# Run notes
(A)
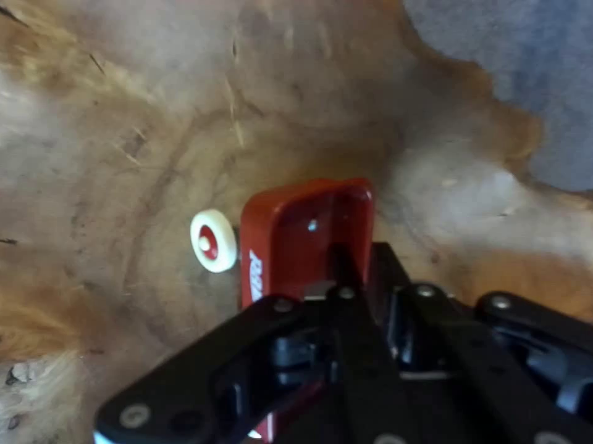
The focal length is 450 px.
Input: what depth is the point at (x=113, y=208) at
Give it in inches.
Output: It's about 6.8 inches away.
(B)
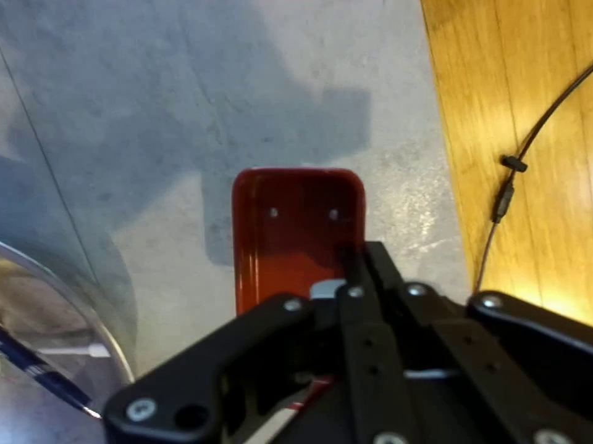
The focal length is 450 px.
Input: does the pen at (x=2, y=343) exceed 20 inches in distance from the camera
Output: No.
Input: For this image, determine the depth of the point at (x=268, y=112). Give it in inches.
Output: Maybe 9.8 inches.
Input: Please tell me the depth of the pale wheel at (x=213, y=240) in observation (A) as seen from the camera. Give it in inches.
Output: It's about 6.9 inches away.
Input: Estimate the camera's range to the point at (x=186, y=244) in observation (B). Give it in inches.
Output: About 10.7 inches.
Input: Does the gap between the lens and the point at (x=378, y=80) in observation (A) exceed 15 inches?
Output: No.
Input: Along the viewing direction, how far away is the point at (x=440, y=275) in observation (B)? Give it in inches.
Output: Maybe 10.7 inches.
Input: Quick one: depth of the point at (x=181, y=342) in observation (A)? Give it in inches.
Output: It's about 7.4 inches away.
